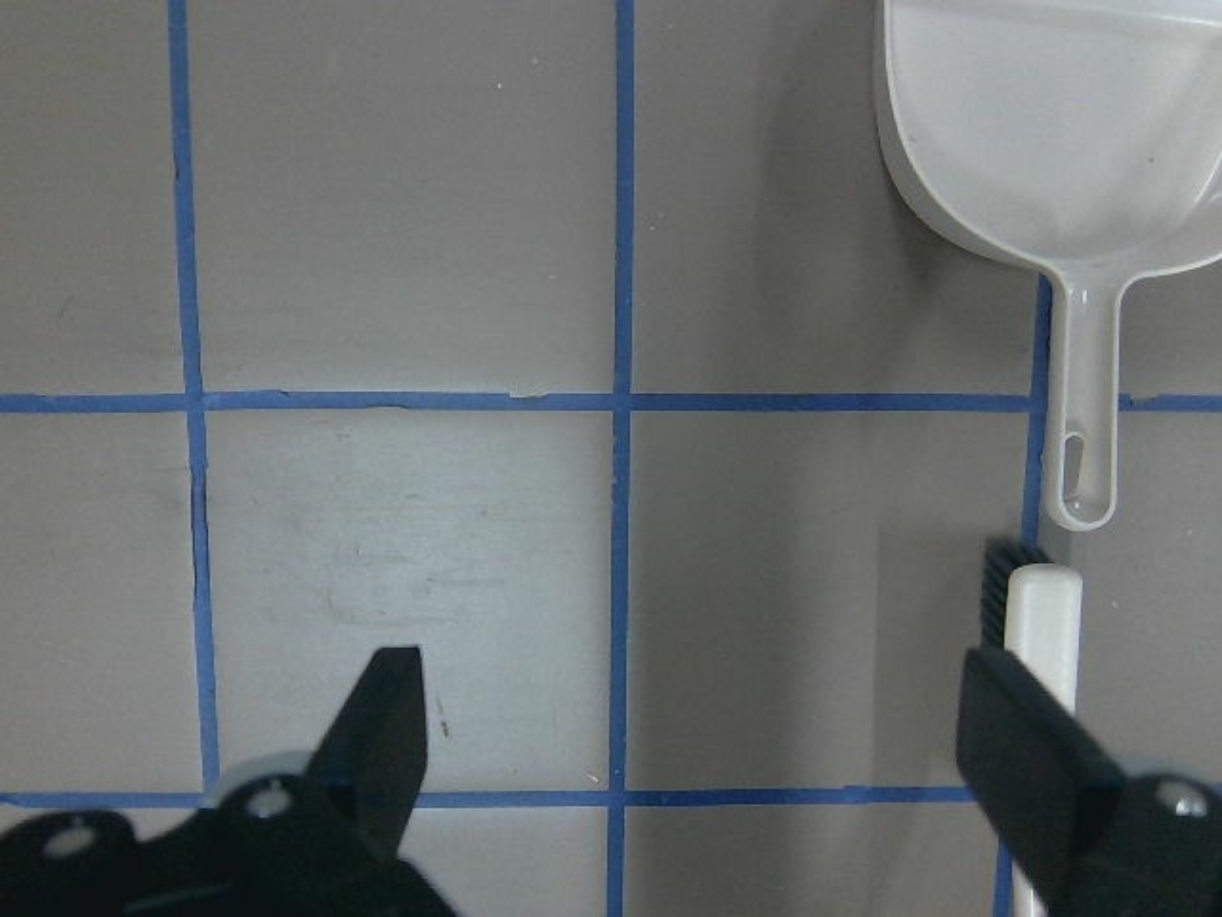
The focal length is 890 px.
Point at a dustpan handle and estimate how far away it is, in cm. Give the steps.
Position in the image: (1083, 362)
Edge pixels: (1077, 530), (1089, 284)
Apparent size = sqrt((1089 - 1077)**2 + (530 - 284)**2) = 246 px
Actual size ~ 12.0 cm
Distance from the camera = focal length * actual size / apparent size = 890 * 12.0 / 246 = 43.4 cm
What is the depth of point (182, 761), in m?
0.523
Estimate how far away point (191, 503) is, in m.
0.505
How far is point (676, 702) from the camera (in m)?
0.529
